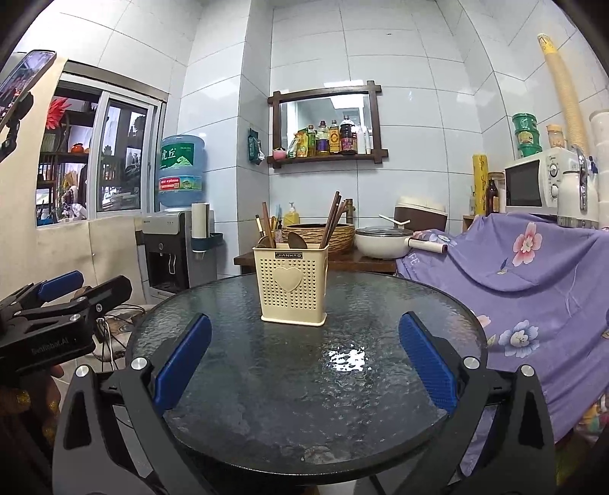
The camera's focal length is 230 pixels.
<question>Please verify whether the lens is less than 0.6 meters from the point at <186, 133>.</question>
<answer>nope</answer>
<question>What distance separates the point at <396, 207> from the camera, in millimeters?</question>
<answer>1196</answer>
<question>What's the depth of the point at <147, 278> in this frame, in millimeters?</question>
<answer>1109</answer>
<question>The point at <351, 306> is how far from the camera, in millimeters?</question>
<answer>538</answer>
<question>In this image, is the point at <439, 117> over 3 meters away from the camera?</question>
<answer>nope</answer>
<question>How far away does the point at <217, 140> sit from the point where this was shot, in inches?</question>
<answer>46.4</answer>
